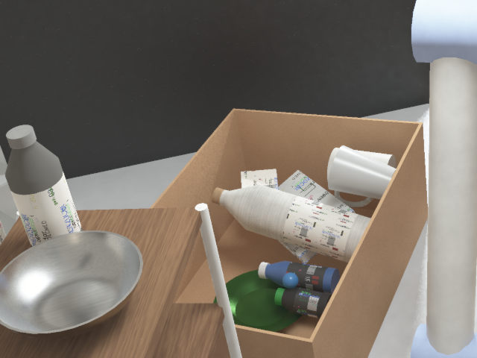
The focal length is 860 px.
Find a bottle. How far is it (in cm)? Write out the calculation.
Pixel: (294, 220)
Opposite edges: (280, 240), (295, 195)
Size in pixels = √((295 - 280)² + (240 - 195)²) = 47 px
Actual size ≈ 8.5 cm
Distance = focal length · actual size / size in pixels = 860 · 8.5 / 47 = 155.5 cm
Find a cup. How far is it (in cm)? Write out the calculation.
Pixel: (359, 174)
Opposite edges: (332, 165), (385, 189)
Size in pixels = √((385 - 332)² + (189 - 165)²) = 58 px
Actual size ≈ 10.1 cm
Distance = focal length · actual size / size in pixels = 860 · 10.1 / 58 = 149.8 cm
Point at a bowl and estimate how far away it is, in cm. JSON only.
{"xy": [68, 284], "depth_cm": 94.5}
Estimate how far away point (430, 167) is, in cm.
112.7
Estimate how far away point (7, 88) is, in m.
1.958
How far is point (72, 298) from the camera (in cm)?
92.4
